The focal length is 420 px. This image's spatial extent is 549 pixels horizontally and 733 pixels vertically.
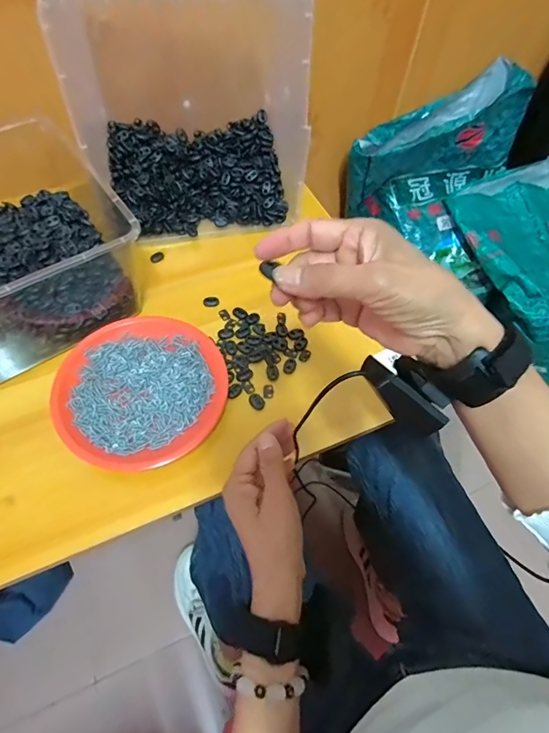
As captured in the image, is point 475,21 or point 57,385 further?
point 475,21

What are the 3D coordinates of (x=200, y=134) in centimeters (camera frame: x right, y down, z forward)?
(-11.9, -37.3, 65.2)

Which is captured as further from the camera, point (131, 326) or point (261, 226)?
point (261, 226)

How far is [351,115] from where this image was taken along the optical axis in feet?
2.665

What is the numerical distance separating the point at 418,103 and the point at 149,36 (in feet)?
1.931

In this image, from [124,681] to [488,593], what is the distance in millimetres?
798

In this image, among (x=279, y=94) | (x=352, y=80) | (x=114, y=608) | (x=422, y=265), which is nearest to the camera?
(x=422, y=265)

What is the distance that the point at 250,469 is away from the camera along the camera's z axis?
359 mm

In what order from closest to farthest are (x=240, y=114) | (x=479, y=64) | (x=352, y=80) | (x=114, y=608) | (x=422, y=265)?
(x=422, y=265) → (x=240, y=114) → (x=352, y=80) → (x=479, y=64) → (x=114, y=608)

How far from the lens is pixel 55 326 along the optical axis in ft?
1.636

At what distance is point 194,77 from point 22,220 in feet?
1.090

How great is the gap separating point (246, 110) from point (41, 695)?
1.116 metres

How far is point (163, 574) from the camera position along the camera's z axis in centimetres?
101.1

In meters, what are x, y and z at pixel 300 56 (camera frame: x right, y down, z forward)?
(0.031, -0.381, 0.499)

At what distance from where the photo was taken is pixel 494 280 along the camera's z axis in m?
0.973

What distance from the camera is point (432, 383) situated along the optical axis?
0.902 feet

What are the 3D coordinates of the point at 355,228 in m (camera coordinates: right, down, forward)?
(0.051, -0.088, 0.262)

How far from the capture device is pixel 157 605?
98.5 cm

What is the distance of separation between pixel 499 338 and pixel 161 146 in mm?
590

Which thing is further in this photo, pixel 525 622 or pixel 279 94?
pixel 279 94

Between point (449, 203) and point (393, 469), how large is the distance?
72.6 cm

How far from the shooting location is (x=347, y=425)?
0.499m

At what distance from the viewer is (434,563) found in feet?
1.616
